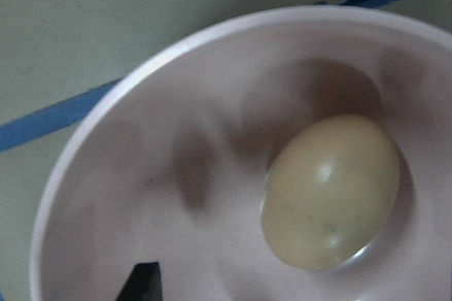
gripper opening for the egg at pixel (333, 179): 6 centimetres.
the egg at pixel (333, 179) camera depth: 15 centimetres.
